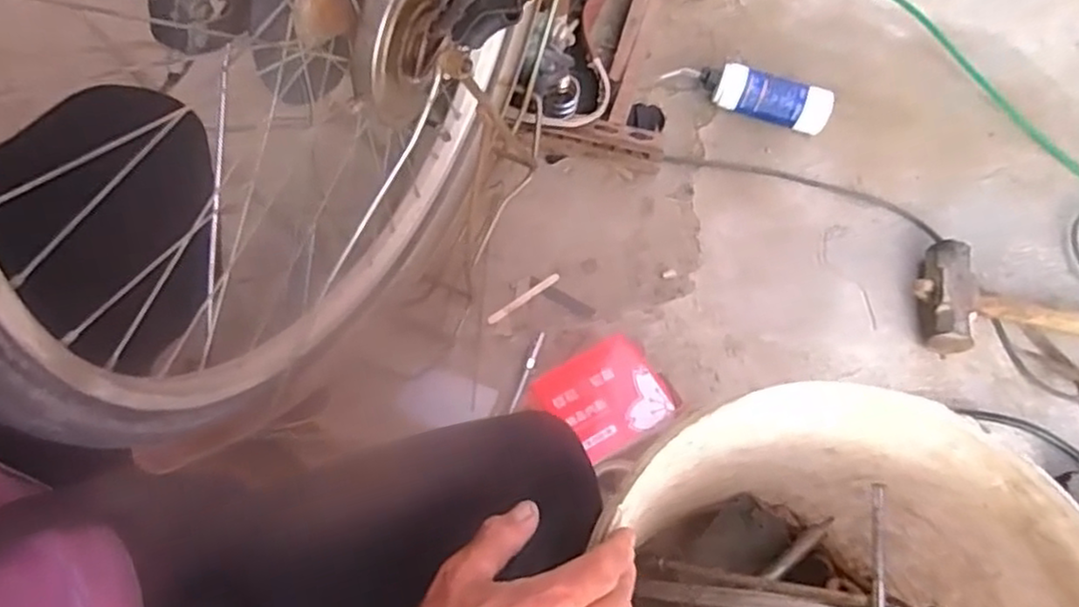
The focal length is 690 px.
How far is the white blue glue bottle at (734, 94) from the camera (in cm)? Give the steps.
Endpoints: (660, 75), (826, 124)
True size: about 24.7 cm
Apparent size = sqrt((826 - 660)^2 + (124 - 75)^2) = 173 px
Depth = focal length * true size / apparent size = 690 * 24.7 / 173 = 98.5 cm
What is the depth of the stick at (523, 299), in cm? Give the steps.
Endpoints: (487, 323), (559, 275)
True size: about 11.0 cm
Apparent size = sqrt((559 - 487)^2 + (323 - 275)^2) = 87 px
Depth = focal length * true size / apparent size = 690 * 11.0 / 87 = 87.2 cm
